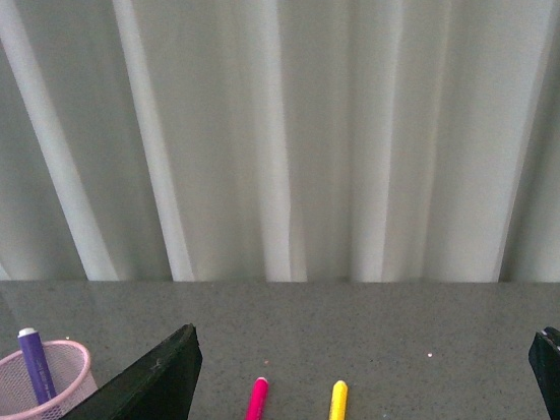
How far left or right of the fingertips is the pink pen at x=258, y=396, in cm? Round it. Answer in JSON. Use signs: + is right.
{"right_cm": -8}
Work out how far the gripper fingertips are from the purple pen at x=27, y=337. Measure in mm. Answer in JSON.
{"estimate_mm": 376}
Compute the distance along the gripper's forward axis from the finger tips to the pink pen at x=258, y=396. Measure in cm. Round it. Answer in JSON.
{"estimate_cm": 22}
